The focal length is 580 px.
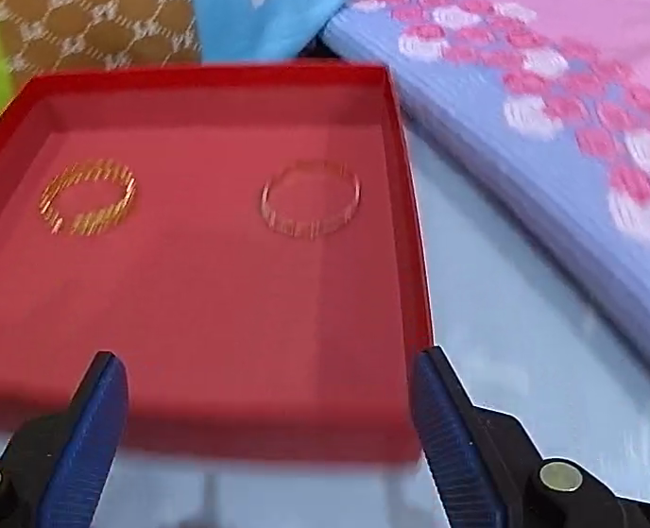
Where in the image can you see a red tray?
(406,226)

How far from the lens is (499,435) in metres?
0.091

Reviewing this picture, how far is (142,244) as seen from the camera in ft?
1.000

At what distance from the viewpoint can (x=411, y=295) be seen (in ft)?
0.802

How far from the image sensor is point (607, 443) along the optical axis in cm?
22.1

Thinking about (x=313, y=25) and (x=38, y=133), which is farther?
(x=313, y=25)

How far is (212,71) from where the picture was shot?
1.149 ft

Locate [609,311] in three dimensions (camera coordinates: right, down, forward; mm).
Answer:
(136, 24, 256)

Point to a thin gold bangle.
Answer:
(311, 196)

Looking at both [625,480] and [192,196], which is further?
[192,196]

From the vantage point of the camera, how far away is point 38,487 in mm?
73

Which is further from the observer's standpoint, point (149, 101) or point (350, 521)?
point (149, 101)

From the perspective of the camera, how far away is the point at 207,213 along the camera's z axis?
1.060 feet

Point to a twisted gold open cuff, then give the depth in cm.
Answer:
[89,197], 33.0 cm

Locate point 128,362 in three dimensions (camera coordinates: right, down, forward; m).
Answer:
(-0.088, 0.045, 0.252)

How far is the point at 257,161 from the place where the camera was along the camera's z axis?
0.354 meters

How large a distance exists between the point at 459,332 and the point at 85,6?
0.311 metres

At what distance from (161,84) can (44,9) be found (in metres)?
0.101

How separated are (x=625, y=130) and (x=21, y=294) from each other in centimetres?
35.5

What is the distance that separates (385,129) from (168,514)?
9.86 inches
